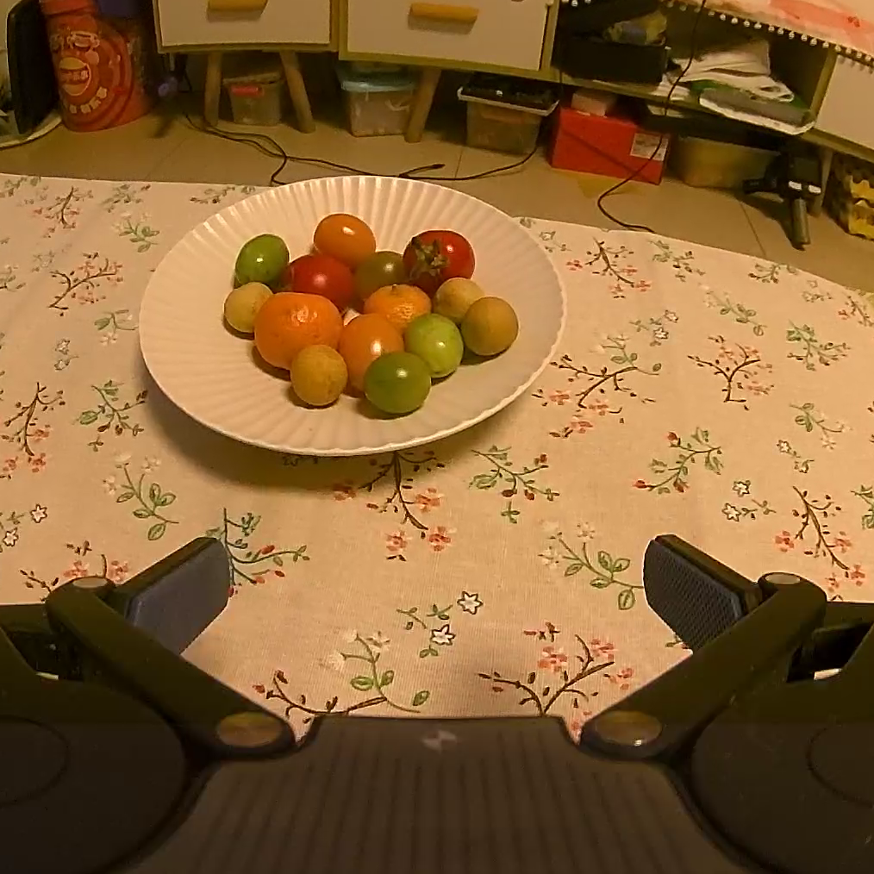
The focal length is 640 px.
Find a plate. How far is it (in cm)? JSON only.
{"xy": [201, 368], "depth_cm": 28.5}
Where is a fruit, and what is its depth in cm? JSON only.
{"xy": [368, 325], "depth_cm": 29.4}
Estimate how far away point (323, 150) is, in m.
1.20
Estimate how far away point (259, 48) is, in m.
1.10
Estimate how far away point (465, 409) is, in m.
0.27
